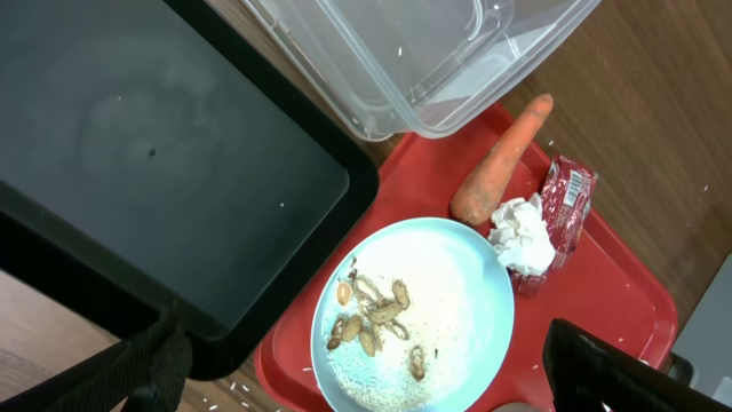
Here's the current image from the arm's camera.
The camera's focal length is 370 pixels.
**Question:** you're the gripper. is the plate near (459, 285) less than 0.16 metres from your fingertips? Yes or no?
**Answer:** No.

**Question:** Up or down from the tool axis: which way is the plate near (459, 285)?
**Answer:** Down.

